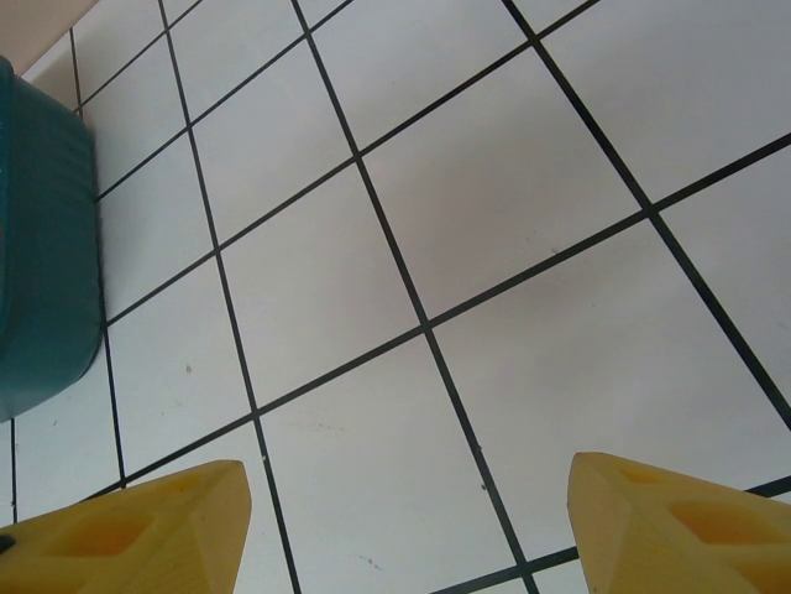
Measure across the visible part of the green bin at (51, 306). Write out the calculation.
True span ≈ 20.3 cm
Edge pixels: (50, 98), (50, 396)
Span in the image = 396 - 98 = 298 px
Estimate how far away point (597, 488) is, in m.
0.080
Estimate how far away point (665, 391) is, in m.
0.169
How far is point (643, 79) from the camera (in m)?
0.198
